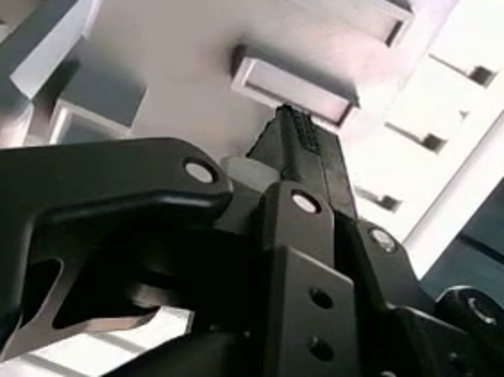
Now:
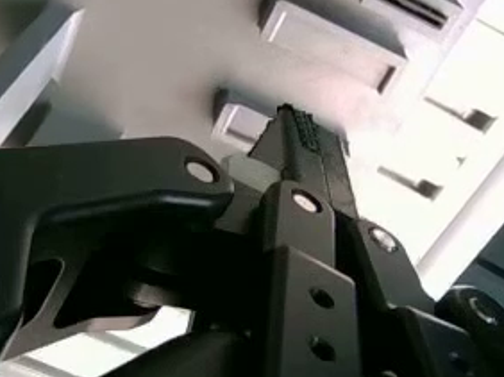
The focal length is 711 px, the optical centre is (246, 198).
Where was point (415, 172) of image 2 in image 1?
[421, 127]
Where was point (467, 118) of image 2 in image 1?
[470, 75]
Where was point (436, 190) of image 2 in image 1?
[441, 143]
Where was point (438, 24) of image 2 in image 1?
out of view
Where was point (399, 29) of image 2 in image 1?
out of view
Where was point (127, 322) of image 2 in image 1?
on the gripper
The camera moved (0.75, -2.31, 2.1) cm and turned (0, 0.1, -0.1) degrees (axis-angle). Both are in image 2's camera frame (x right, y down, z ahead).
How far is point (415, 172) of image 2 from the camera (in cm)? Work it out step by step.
In image 1: (421, 127)
Lens distortion: small
Without the rotation = (421, 127) rotated by (0, -0.1, 0.1) degrees = (420, 127)
Parallax in y = 127 - 172 = -45 px
Pixels from centre = 127 - 198 = -71 px
Depth = (focal length · move down - pixels from centre · move ahead) / parallax = (711 · (-2.31) - (-71) · 2.1) / (-45) = (-1642.41 - (-149.1)) / (-45) = -1493.31 / (-45) = 33.2 cm
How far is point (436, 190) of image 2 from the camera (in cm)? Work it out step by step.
In image 1: (441, 143)
Lens distortion: small
Without the rotation = (441, 143) rotated by (0, -0.1, 0.1) degrees = (440, 143)
Parallax in y = 143 - 190 = -47 px
Pixels from centre = 143 - 198 = -55 px
Depth = (focal length · move down - pixels from centre · move ahead) / parallax = (711 · (-2.31) - (-55) · 2.1) / (-47) = (-1642.41 - (-115.5)) / (-47) = -1526.91 / (-47) = 32.5 cm
